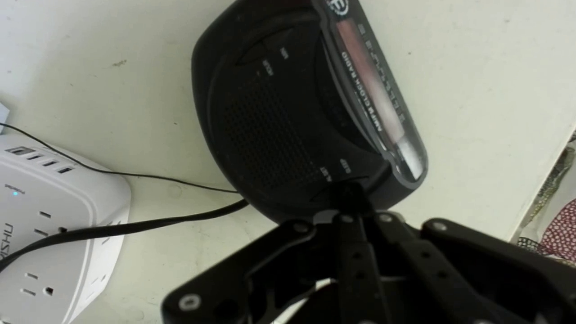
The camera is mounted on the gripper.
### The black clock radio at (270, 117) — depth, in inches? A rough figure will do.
6 in

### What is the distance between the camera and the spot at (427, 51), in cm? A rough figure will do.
20 cm

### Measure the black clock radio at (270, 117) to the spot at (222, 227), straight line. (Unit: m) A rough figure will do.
0.11 m

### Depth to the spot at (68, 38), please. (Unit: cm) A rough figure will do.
21 cm

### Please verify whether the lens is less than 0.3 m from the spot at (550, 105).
yep

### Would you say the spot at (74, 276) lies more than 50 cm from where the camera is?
nope

